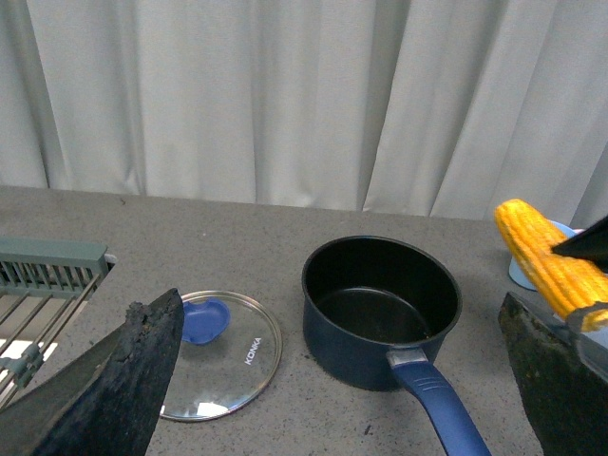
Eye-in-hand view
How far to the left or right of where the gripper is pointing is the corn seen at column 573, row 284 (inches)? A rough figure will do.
right 7
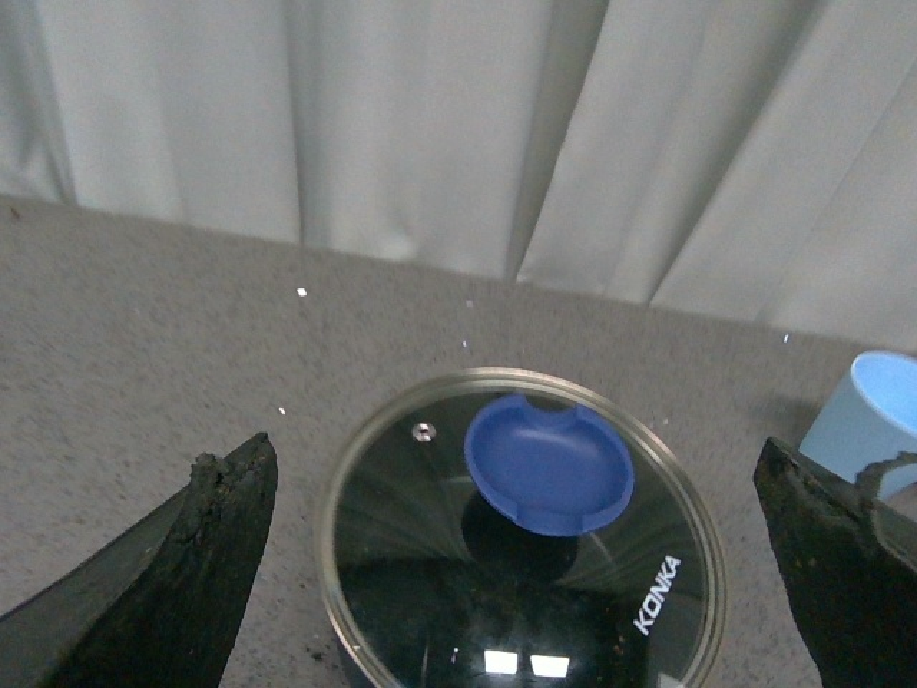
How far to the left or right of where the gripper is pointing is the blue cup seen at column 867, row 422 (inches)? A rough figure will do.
right 9
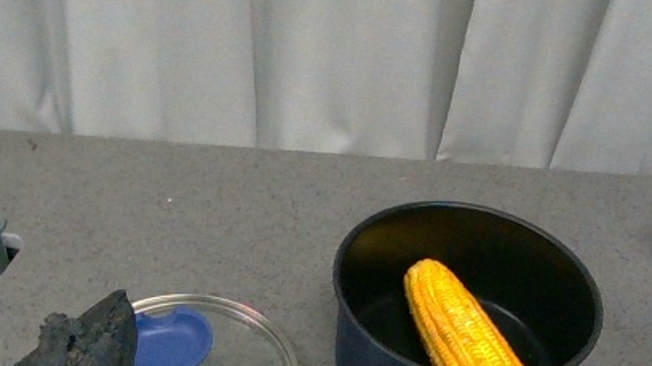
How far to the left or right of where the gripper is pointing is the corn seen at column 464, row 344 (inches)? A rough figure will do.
right 3
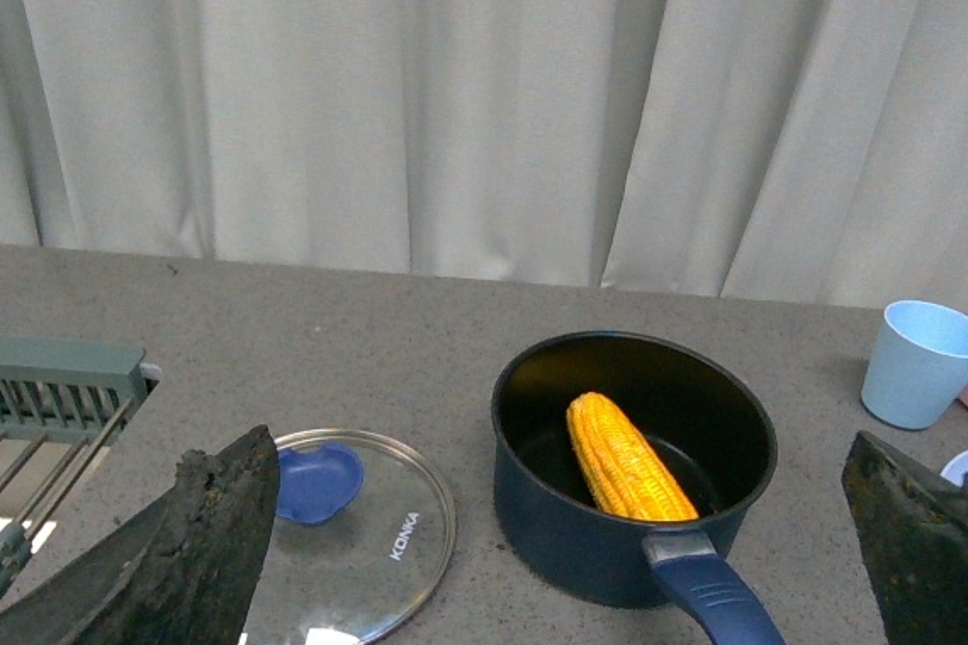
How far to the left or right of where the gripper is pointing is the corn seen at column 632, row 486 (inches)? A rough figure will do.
right 3
